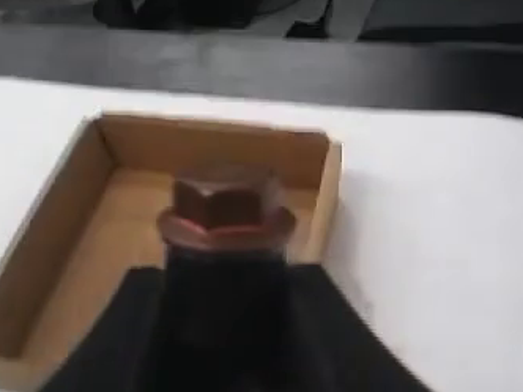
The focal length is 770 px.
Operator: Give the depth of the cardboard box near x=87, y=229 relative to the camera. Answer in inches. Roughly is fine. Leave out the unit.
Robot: 18
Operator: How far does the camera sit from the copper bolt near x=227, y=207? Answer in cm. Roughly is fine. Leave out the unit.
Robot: 10
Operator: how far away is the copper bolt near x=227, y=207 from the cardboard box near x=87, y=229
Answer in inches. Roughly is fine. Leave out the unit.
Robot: 14
